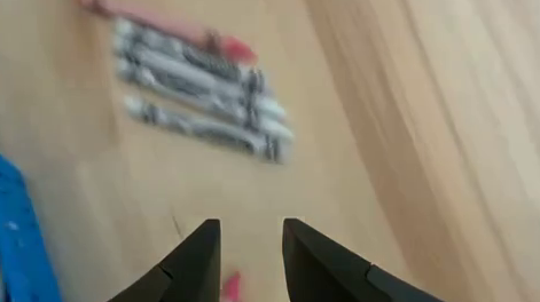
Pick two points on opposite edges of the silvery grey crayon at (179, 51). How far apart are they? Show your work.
Physical size ≈ 7.9 cm
Edge pixels: (116, 27), (266, 85)
Apparent size = sqrt((266 - 116)^2 + (85 - 27)^2) = 161 px
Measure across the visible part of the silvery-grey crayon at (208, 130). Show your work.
Physical size ≈ 8.1 cm
Edge pixels: (125, 106), (287, 153)
Apparent size = sqrt((287 - 125)^2 + (153 - 106)^2) = 169 px
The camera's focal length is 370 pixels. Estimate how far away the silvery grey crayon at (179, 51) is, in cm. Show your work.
Depth = focal length * physical size / apparent size = 370 * 7.9 / 161 = 18.2 cm
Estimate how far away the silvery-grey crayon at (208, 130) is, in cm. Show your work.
Depth = focal length * physical size / apparent size = 370 * 8.1 / 169 = 17.7 cm
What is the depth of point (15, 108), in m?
0.183
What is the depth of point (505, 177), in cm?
18.3
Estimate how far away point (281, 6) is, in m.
0.192
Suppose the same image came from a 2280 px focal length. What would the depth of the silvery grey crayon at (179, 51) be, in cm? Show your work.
Depth = focal length * physical size / apparent size = 2280 * 7.9 / 161 = 111.9 cm
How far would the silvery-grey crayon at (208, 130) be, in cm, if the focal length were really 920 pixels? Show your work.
Depth = focal length * physical size / apparent size = 920 * 8.1 / 169 = 44.1 cm
